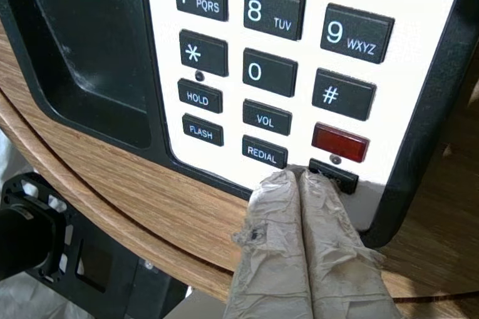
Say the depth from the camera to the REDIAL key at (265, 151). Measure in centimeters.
12.5
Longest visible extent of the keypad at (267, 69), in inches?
0.6
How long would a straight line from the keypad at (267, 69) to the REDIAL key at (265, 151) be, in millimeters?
27
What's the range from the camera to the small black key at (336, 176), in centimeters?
11.9
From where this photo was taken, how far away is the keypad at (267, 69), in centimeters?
10.5
